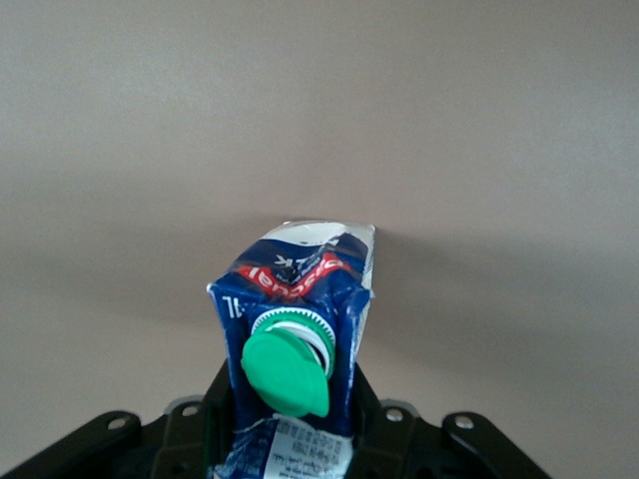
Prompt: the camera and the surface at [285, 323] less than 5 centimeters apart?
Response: nope

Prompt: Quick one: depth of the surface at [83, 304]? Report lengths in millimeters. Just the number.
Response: 350

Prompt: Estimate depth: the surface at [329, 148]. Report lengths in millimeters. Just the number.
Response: 301

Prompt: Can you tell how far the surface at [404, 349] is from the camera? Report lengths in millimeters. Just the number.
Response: 333

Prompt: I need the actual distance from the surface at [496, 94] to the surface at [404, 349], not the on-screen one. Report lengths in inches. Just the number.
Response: 8.5

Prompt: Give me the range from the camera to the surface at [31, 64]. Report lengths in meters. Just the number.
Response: 0.307

